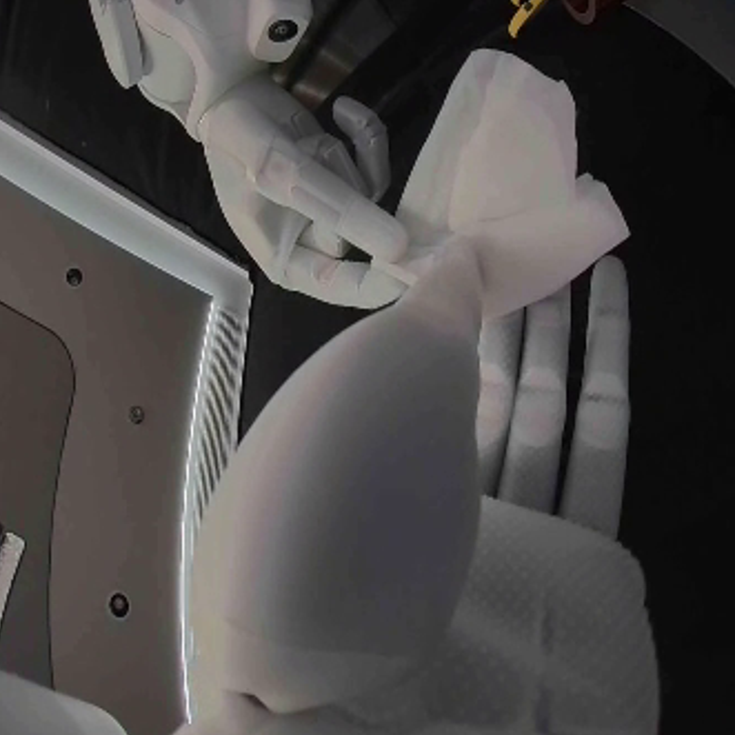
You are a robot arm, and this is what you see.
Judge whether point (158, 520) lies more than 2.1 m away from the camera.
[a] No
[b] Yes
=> [a] No
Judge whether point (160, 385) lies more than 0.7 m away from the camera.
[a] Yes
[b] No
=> [a] Yes
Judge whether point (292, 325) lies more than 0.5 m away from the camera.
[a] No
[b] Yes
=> [b] Yes
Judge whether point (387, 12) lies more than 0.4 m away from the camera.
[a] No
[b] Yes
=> [b] Yes
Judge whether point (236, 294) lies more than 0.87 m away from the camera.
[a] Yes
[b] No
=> [a] Yes
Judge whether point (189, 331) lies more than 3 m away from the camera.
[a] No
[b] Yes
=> [a] No
